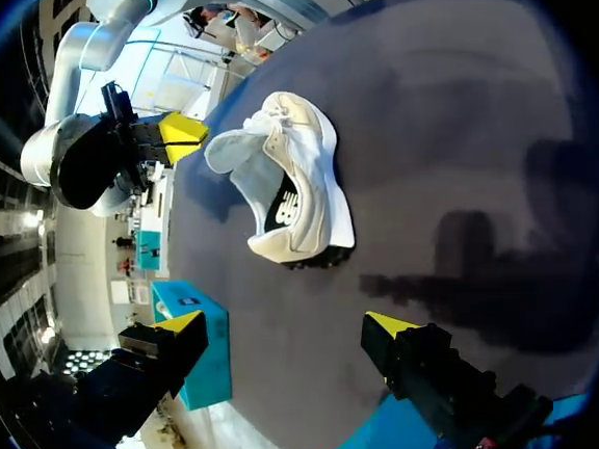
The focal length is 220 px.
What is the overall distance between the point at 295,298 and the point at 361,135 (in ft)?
0.854

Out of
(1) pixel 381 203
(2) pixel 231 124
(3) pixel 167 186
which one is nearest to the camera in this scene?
(1) pixel 381 203

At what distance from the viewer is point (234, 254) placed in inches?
18.69

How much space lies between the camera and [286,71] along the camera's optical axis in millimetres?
395

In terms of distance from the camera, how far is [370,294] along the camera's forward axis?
0.247 metres

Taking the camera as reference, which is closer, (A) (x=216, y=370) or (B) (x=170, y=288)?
(A) (x=216, y=370)

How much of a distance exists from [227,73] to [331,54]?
3.275 meters

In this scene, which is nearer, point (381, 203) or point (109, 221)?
point (381, 203)

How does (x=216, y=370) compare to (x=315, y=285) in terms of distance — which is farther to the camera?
(x=216, y=370)

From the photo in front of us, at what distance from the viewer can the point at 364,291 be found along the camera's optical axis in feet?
0.831

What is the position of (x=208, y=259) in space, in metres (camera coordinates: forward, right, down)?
(0.577, -0.256, 0.098)

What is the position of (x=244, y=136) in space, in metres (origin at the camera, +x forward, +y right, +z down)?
(0.225, -0.059, -0.098)

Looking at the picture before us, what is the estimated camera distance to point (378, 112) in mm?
252

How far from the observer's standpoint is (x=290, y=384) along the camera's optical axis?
32.0cm

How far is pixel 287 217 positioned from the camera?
25.7 centimetres

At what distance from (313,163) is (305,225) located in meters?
0.077

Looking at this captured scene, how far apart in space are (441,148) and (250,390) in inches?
23.29

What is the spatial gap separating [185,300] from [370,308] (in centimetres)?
49.1

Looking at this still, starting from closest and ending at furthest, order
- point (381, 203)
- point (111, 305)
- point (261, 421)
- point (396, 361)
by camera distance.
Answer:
point (396, 361), point (381, 203), point (261, 421), point (111, 305)

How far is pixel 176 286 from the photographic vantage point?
2.083 ft

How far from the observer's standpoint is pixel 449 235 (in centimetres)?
18.9

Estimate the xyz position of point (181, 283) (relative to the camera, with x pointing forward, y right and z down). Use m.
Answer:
(0.675, -0.414, 0.206)

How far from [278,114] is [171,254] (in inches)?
35.90
